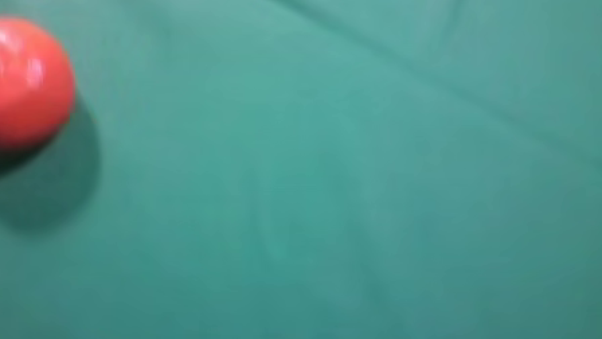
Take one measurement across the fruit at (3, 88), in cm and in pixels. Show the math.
True span: about 7.2 cm
Endpoints: (3, 16), (3, 151)
Apparent span = 151 - 16 = 135 px
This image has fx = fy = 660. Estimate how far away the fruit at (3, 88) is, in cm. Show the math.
Distance = focal length * true span / apparent span = 660 * 7.2 / 135 = 35.2 cm
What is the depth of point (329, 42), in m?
0.414
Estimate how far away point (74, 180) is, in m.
0.394
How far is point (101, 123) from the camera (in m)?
0.402
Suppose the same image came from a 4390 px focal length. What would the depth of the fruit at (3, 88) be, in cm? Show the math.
Distance = focal length * true span / apparent span = 4390 * 7.2 / 135 = 234.1 cm
